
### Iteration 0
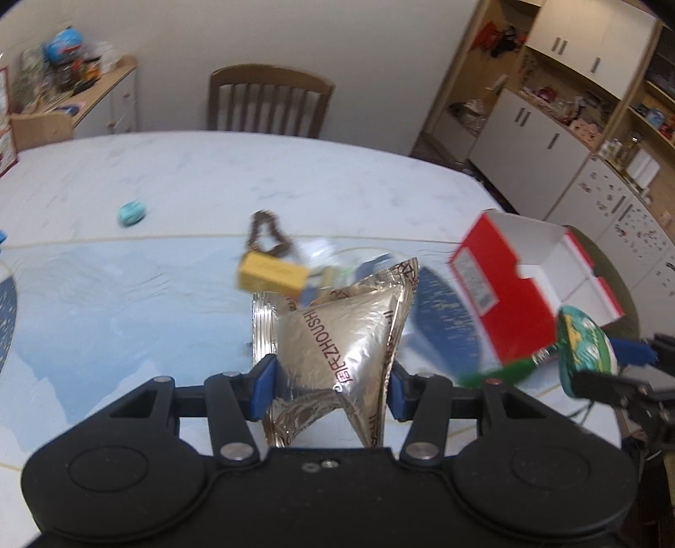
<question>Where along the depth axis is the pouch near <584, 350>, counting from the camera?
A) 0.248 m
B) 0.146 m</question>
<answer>B</answer>
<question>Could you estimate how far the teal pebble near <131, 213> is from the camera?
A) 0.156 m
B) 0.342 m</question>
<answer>B</answer>
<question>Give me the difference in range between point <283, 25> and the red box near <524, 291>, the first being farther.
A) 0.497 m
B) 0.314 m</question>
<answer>A</answer>
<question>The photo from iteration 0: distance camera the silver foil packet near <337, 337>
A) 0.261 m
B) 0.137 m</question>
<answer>B</answer>

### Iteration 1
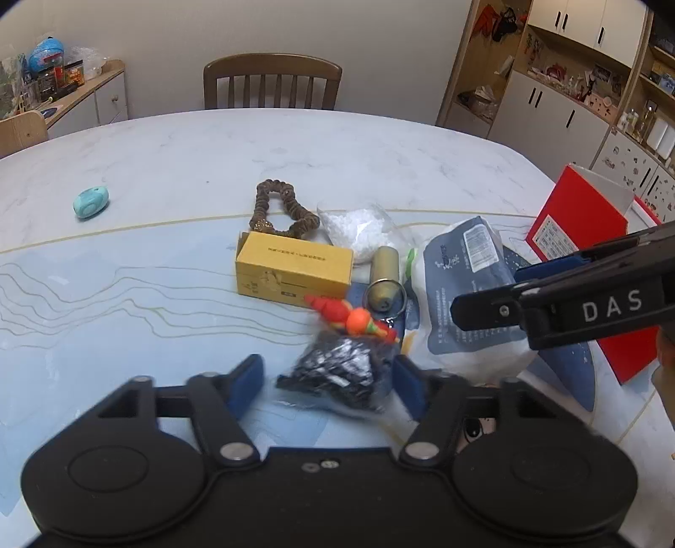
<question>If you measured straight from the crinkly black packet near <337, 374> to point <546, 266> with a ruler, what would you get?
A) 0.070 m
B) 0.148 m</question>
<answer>B</answer>

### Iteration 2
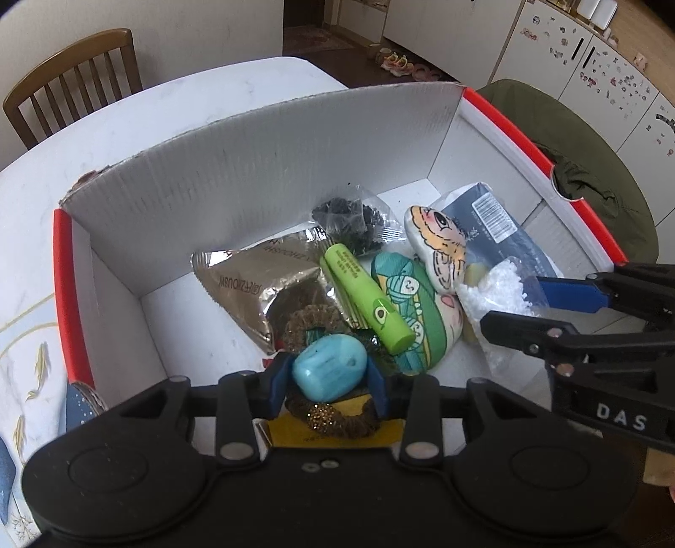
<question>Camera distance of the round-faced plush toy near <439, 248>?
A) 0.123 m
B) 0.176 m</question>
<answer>B</answer>
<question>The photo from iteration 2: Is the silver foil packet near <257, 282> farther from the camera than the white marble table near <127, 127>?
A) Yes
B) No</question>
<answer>B</answer>
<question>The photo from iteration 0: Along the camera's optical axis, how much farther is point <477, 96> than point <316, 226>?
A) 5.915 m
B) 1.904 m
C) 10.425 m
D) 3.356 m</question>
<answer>B</answer>
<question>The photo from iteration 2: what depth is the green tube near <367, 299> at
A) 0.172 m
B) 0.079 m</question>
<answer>A</answer>
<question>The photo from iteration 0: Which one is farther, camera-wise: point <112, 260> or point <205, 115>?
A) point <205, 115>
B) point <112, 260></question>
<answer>A</answer>
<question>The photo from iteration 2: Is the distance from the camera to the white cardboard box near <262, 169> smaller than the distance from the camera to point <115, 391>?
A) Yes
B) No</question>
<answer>B</answer>
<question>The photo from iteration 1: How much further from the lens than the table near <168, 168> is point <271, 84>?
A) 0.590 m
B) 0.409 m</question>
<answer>A</answer>
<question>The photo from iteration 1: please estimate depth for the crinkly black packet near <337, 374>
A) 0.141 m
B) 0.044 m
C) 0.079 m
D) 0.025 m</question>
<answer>A</answer>
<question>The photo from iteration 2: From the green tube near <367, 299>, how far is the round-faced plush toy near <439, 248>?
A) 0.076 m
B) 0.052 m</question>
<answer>B</answer>
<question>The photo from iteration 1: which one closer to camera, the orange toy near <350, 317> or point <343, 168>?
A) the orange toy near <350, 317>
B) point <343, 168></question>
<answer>A</answer>
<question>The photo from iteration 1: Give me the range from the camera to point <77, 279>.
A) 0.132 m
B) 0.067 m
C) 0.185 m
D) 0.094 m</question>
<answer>C</answer>
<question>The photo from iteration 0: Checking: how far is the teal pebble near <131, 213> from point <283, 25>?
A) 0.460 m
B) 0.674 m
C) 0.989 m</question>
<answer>C</answer>
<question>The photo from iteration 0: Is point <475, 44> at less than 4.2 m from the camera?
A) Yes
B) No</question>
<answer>A</answer>
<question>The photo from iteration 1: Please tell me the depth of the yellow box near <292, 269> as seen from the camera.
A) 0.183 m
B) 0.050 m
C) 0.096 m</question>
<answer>A</answer>
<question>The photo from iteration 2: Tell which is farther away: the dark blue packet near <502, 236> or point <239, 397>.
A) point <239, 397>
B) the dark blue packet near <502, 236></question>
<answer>B</answer>
